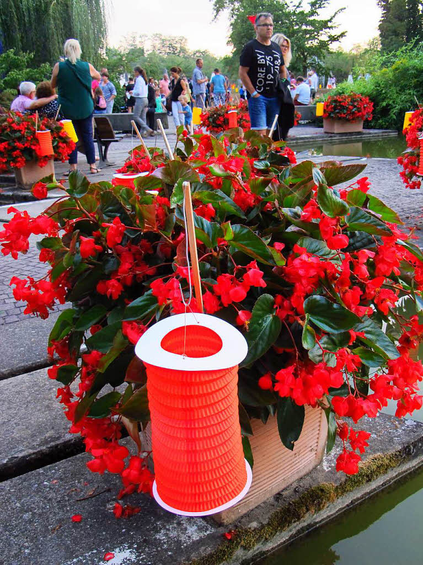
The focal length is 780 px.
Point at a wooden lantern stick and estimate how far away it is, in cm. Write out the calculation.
Location: (192, 243)
Edge pixels: (186, 182), (202, 312)
Span in pixels = sqrt((202 - 186)^2 + (312 - 182)^2) = 131 px
Real span: about 18.4 cm
Distance = focal length * real span / span in pixels = 780 * 18.4 / 131 = 109.6 cm
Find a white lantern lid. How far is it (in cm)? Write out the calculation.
Location: (185, 362)
Edge pixels: (136, 345), (247, 345)
Span in pixels = 247 - 136 = 111 px
Real span: about 15.0 cm
Distance = focal length * real span / span in pixels = 780 * 15.0 / 111 = 105.4 cm
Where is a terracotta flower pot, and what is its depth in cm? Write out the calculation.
Location: (273, 459)
Edge pixels: (153, 455), (326, 435)
Span in pixels = sqrt((326 - 153)^2 + (455 - 435)^2) = 174 px
Real span: about 33.6 cm
Distance = focal length * real span / span in pixels = 780 * 33.6 / 174 = 150.6 cm
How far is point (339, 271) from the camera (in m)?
1.283
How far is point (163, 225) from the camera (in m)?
1.376
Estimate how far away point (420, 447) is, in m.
1.740
